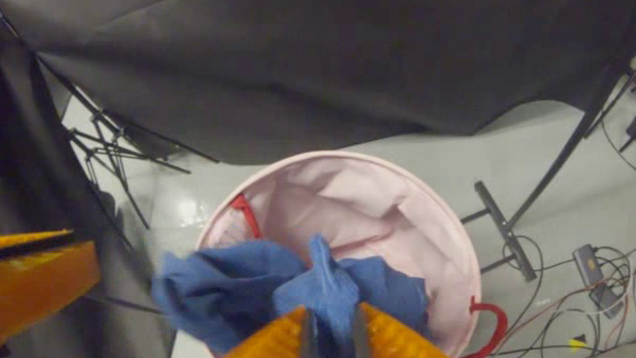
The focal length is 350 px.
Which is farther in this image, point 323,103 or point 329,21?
point 323,103

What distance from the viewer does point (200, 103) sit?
0.890m

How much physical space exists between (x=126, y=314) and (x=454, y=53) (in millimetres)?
1342

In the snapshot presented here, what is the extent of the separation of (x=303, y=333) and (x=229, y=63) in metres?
0.747

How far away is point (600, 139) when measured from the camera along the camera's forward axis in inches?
38.63

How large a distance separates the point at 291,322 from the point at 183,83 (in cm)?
81.7

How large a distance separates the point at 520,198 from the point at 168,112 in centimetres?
121.2

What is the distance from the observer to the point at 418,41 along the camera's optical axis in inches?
26.50

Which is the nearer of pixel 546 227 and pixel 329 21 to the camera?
pixel 329 21

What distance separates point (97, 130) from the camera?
3.055 feet

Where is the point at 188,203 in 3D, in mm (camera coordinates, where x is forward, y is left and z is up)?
(1268, 511, -112)

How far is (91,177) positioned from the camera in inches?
41.82

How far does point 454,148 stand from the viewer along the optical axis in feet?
3.874

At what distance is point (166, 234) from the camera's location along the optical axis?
3.992 feet

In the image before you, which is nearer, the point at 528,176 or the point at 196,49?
the point at 196,49

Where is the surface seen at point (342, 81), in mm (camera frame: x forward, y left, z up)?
(821, -61, 280)

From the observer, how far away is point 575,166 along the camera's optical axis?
99.0cm

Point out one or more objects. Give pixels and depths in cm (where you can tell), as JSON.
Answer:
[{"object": "pale grey floor", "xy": [579, 201], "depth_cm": 95.2}, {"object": "round pink laundry hamper", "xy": [428, 211]}]
